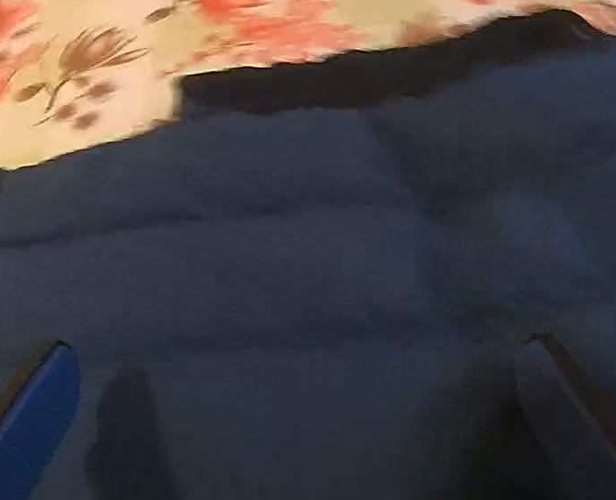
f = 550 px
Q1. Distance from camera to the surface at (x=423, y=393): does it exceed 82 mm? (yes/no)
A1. yes

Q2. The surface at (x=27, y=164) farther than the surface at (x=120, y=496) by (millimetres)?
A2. 159 mm

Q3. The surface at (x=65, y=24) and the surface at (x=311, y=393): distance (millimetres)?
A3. 355 mm

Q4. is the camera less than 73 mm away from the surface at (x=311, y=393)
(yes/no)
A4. no

